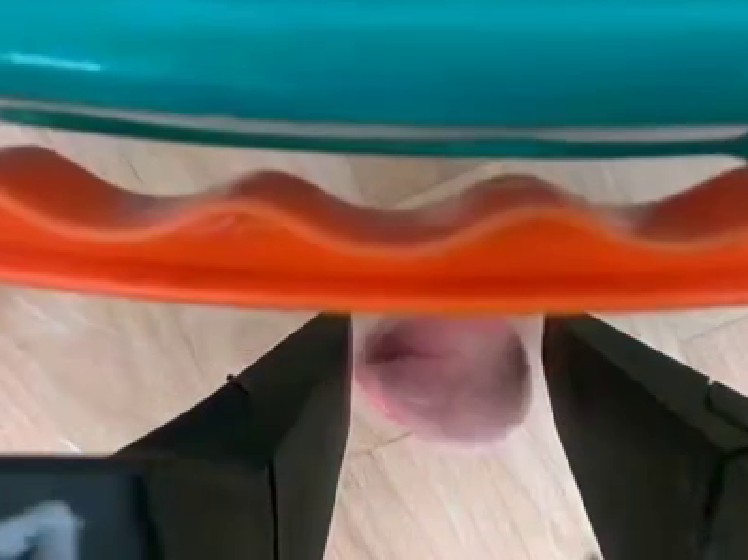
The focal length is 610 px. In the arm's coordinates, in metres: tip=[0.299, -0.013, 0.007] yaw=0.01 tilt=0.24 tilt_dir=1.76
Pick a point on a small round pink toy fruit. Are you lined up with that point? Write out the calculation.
Small round pink toy fruit: pixel (440, 376)
Where the gripper would land: (442, 309)
Offset right in the image ≈ 0.000 m
Offset up in the image ≈ -0.014 m
Image right, in the arm's axes = (cos(yaw), sin(yaw)) = (cos(0.01), sin(0.01)) = (1.000, 0.010)
Image up, in the arm's axes = (-sin(yaw), cos(yaw)) = (-0.010, 1.000)
Move = offset right · image right + offset up · image up = 0.000 · (1.000, 0.010) + (-0.014) · (-0.010, 1.000) = (0.000, -0.014) m
Goal = tip + move = (0.299, -0.013) + (0.000, -0.014) = (0.299, -0.027) m
Distance to move = √(0.000² + (-0.014)²) = 0.014 m
Lined up (within 0.02 m)? 0.014 < 0.02, so yes
